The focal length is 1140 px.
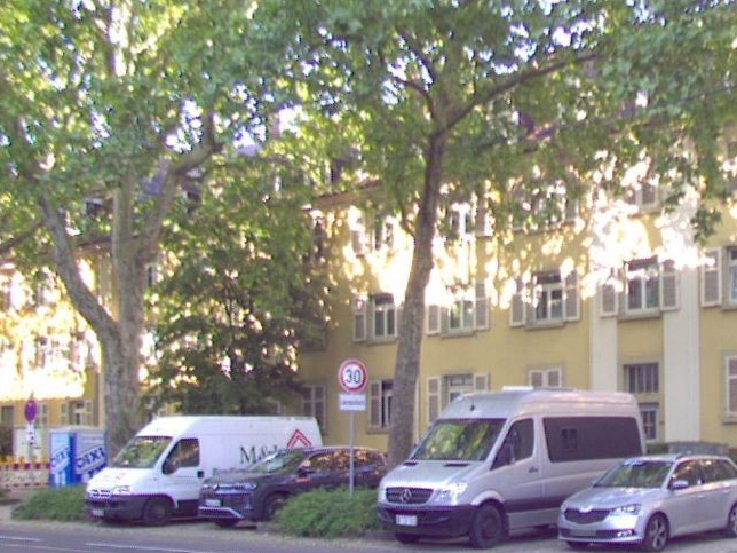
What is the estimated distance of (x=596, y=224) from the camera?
3302 cm

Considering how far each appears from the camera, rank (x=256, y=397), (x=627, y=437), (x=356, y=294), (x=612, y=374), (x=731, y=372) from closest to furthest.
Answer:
(x=627, y=437) < (x=731, y=372) < (x=612, y=374) < (x=256, y=397) < (x=356, y=294)

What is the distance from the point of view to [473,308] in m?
36.2

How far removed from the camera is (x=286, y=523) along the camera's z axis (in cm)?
2126

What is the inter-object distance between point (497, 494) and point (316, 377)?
77.2 ft

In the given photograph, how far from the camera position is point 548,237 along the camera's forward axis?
34.4m

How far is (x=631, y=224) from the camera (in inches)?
1267

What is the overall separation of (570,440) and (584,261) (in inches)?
556

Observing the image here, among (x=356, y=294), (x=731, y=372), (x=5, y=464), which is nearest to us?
(x=731, y=372)

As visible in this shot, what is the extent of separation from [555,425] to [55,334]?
124 ft

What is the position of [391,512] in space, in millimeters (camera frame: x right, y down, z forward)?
(390, 3679, 18184)

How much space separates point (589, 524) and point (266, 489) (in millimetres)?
8201

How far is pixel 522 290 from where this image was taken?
3483cm

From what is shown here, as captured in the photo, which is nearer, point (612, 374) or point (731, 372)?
point (731, 372)

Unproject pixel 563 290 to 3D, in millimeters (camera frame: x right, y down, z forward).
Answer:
(5840, 367, 33732)

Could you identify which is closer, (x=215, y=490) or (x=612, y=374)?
(x=215, y=490)

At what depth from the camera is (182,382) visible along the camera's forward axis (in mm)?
38500

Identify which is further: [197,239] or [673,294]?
[197,239]

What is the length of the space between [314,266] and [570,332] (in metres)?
11.7

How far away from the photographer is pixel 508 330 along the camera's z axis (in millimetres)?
35042

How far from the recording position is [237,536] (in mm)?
22574

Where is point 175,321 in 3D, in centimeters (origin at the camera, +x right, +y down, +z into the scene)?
(-652, 156, 4061)

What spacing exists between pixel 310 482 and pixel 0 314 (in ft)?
122
